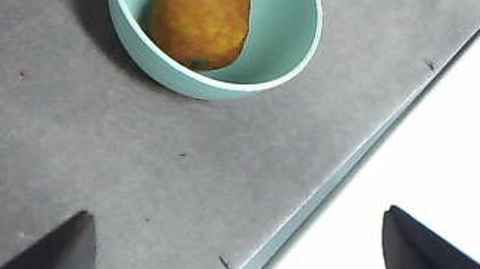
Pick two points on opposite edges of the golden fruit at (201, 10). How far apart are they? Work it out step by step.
Real span ≈ 5.3 cm
Edge pixels: (152, 1), (250, 19)
Span in the image = √((250 − 152)² + (19 − 1)²) = 100 px
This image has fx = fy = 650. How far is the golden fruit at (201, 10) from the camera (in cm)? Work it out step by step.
Depth = focal length × real span ÷ span in the image = 650 × 5.3 ÷ 100 = 34.5 cm
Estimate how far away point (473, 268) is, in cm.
9.6
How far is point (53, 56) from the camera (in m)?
0.341
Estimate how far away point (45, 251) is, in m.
0.103
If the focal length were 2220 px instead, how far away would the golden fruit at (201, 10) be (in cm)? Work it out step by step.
Depth = focal length × real span ÷ span in the image = 2220 × 5.3 ÷ 100 = 117.7 cm
